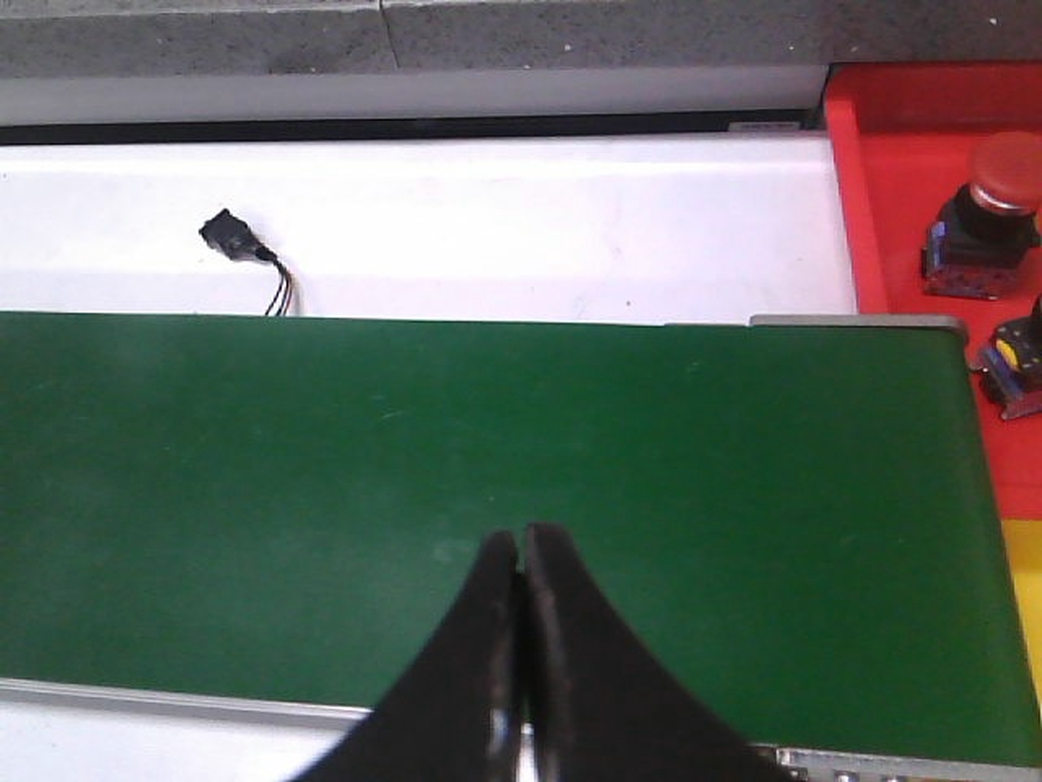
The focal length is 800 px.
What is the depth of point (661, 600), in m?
0.254
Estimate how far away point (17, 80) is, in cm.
45.0
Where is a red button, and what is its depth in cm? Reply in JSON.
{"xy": [1006, 158], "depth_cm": 31.8}
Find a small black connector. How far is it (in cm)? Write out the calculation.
Pixel: (225, 232)
Edges: (211, 218), (253, 259)
Size in the image = √((253 − 211)² + (259 − 218)²) = 59 px
Physical size ≈ 3.3 cm
Distance = focal length × physical size ÷ size in the image = 800 × 3.3 ÷ 59 = 44.7 cm
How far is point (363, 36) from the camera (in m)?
0.395
